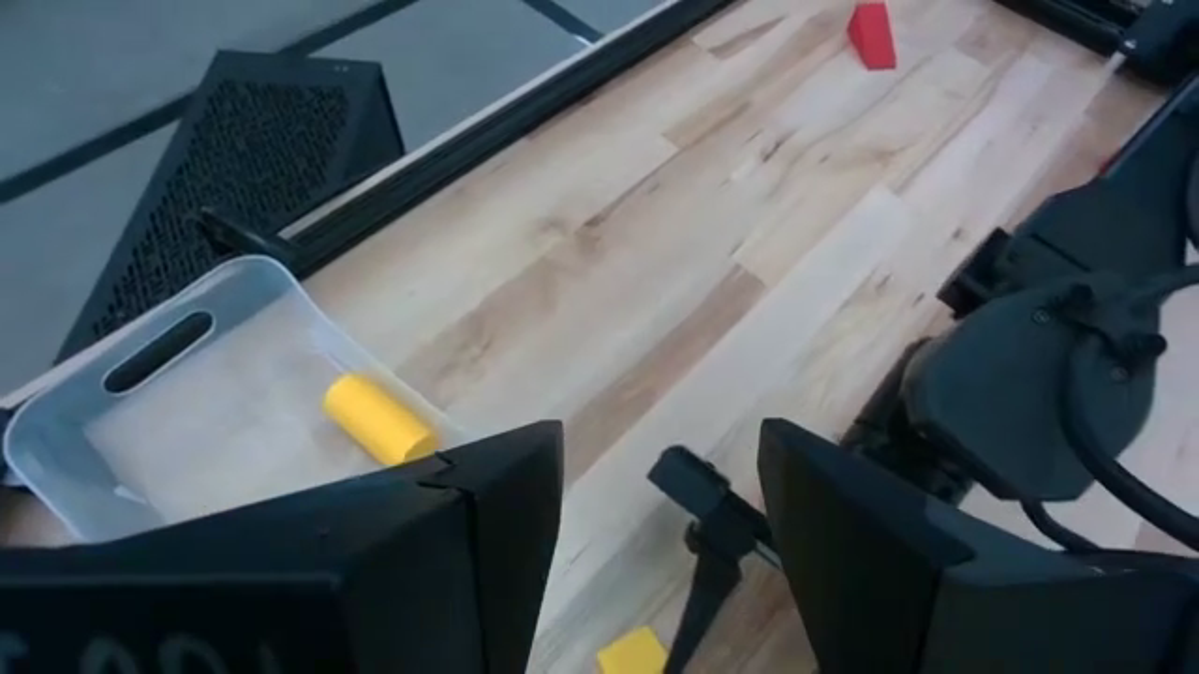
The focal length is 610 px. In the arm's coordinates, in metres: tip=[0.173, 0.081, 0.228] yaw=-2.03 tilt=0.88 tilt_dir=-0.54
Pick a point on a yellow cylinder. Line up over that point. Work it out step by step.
Yellow cylinder: at (371, 418)
Spot straight below the gripper: (581, 612)
Error right in the image ≈ -0.120 m
Error up in the image ≈ 0.094 m
Image right, in the arm's axes = (cos(yaw), sin(yaw)) = (cos(-2.03), sin(-2.03)) = (-0.443, -0.896)
Image up, in the arm's axes = (-sin(yaw), cos(yaw)) = (0.896, -0.443)
Move = error right × image right + error up × image up = -0.120 × (-0.443, -0.896) + 0.094 × (0.896, -0.443) = (0.137, 0.066) m
Goal = tip + move = (0.173, 0.081) + (0.137, 0.066) = (0.310, 0.147) m
Distance to move = √(0.137² + 0.066²) = 0.152 m
Lined up before the move (within 0.02 m)? 0.152 ≥ 0.02, so no
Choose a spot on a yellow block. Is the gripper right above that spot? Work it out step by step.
Yellow block: at (643, 646)
Spot straight below the gripper: (581, 612)
Error right in the image ≈ 0.033 m
Error up in the image ≈ -0.016 m
Image right, in the arm's axes = (cos(yaw), sin(yaw)) = (cos(-2.03), sin(-2.03)) = (-0.443, -0.896)
Image up, in the arm's axes = (-sin(yaw), cos(yaw)) = (0.896, -0.443)
Move = error right × image right + error up × image up = 0.033 × (-0.443, -0.896) + (-0.016) × (0.896, -0.443) = (-0.029, -0.022) m
Goal = tip + move = (0.173, 0.081) + (-0.029, -0.022) = (0.144, 0.059) m
Distance to move = √((-0.029)² + (-0.022)²) = 0.036 m
Lined up (within 0.02 m)? 0.036 ≥ 0.02, so no
